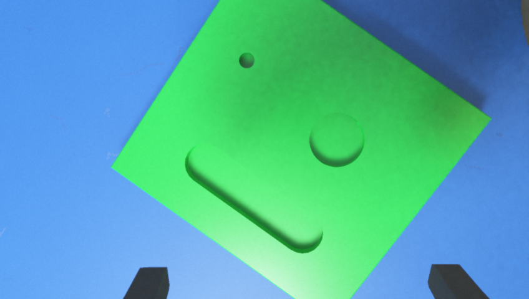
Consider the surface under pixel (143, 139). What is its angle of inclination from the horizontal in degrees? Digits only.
0
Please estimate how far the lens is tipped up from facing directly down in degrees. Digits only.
7
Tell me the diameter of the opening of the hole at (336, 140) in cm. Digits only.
2.0
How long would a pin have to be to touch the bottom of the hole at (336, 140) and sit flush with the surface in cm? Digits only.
0.4
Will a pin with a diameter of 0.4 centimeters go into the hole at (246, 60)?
Yep.
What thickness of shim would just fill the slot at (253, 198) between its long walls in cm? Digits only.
1.6
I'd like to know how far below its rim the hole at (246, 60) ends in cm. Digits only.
0.5
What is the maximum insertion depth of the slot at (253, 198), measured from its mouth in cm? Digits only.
0.4
